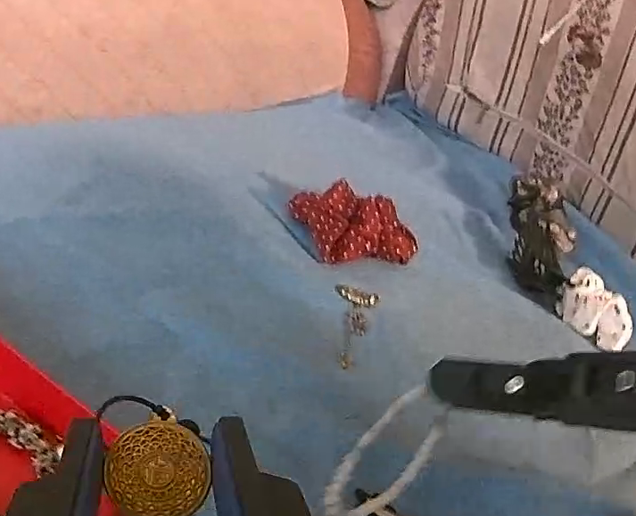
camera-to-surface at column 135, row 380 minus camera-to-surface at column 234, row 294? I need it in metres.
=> -0.084 m
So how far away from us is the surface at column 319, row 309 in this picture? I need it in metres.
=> 0.354 m
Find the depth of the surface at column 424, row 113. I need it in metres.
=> 0.808 m
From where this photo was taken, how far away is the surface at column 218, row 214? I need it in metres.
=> 0.405 m
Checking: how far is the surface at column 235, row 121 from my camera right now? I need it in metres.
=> 0.588 m
